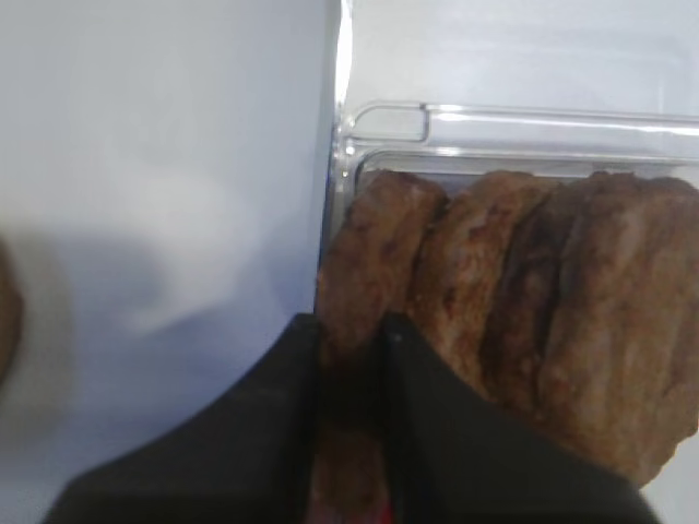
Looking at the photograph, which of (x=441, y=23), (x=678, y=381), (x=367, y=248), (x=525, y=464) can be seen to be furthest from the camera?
(x=441, y=23)

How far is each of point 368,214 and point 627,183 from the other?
0.072 meters

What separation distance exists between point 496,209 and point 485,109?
0.181 feet

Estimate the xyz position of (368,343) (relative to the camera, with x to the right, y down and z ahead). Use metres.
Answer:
(0.003, 0.020, 0.109)

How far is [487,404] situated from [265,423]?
0.109 feet

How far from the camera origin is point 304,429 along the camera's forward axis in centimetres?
9.2

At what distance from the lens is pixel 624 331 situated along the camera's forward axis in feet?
0.432

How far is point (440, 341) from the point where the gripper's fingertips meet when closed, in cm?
2.2

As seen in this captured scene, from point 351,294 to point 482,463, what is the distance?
52 mm

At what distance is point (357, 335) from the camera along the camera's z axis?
108 millimetres

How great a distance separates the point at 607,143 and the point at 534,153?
0.087ft

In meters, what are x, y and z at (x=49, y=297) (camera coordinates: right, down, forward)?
(-0.097, 0.017, 0.172)

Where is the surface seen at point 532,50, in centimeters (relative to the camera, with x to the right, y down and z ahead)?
(6.0, -6.5, 17.9)

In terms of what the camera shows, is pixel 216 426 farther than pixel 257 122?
No

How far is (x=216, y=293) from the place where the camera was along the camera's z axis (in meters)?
0.178

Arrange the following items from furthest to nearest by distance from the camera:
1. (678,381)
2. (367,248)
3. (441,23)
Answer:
(441,23)
(678,381)
(367,248)

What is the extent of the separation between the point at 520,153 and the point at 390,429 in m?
0.117

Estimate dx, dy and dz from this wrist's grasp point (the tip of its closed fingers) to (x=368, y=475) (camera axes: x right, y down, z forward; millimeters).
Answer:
(4, 22, -14)

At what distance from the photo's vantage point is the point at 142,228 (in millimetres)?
172

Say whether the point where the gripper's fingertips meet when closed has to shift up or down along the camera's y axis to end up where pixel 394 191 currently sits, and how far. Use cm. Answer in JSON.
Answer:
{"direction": "up", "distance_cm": 3.8}

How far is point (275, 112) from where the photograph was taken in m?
0.171

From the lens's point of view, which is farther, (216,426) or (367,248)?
(367,248)

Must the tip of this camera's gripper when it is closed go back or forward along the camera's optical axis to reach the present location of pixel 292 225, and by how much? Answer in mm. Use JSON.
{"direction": "forward", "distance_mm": 54}

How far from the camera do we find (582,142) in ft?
0.608

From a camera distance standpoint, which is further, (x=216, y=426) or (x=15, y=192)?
(x=15, y=192)

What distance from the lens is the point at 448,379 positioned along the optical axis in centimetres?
8.8

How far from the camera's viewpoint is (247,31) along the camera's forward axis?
166 mm
